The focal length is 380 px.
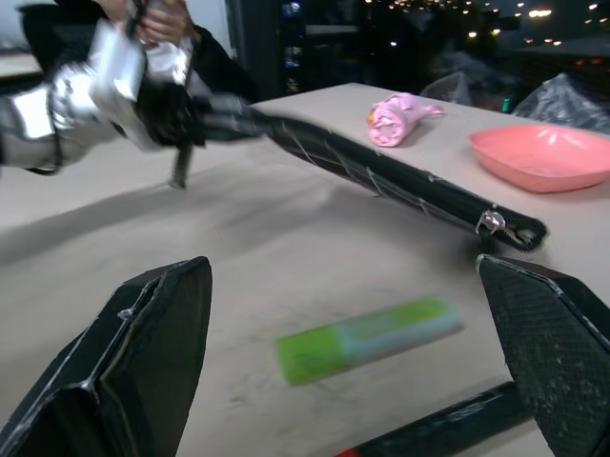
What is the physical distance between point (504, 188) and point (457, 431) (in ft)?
0.969

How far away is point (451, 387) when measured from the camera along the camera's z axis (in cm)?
20.0

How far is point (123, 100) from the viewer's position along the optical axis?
24.9cm

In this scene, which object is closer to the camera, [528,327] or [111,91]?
[528,327]

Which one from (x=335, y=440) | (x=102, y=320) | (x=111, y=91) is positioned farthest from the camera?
(x=111, y=91)

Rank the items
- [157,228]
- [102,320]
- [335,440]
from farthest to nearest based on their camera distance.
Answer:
[157,228] > [335,440] > [102,320]

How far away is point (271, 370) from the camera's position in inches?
8.53

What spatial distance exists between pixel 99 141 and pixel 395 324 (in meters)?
0.296

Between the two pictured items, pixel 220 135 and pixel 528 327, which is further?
pixel 220 135

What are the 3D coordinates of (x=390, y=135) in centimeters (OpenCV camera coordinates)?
(11.8, -12.1, 49.1)

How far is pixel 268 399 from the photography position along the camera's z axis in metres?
0.201

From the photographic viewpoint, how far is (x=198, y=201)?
1.306 ft

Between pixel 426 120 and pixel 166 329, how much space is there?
1.955ft

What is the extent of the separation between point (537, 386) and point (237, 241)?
27.6cm

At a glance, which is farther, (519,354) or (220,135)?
(220,135)

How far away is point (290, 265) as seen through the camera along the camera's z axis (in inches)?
11.80

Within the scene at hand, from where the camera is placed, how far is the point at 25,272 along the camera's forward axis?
0.313 meters

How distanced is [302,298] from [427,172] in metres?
0.120

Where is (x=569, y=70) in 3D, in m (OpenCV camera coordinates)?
(0.662, -0.387, 0.914)

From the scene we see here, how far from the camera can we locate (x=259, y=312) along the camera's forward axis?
25.7 cm

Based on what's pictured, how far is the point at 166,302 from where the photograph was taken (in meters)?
0.071

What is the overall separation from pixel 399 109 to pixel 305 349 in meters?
0.390

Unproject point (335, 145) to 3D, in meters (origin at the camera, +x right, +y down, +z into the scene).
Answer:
(0.024, -0.057, 0.260)
